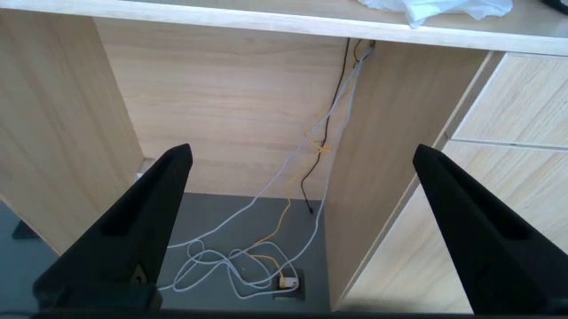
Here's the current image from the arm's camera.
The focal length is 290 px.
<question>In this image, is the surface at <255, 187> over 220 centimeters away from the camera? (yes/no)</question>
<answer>no</answer>
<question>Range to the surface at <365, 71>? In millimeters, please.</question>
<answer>approx. 806 millimeters</answer>
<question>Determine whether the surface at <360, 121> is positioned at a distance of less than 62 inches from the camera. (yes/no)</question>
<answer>yes</answer>
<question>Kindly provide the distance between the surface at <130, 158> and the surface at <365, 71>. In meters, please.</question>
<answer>approx. 0.838 meters</answer>
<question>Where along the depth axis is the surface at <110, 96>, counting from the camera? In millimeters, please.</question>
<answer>approx. 903 millimeters</answer>
